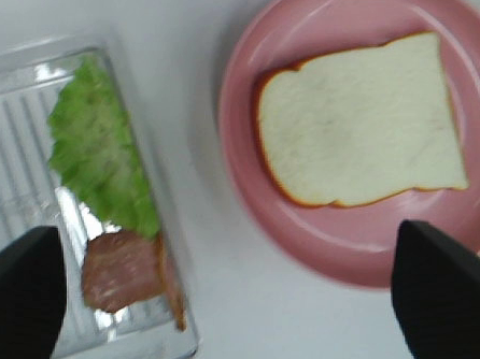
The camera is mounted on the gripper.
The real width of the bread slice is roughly 13 cm.
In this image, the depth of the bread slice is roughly 34 cm.
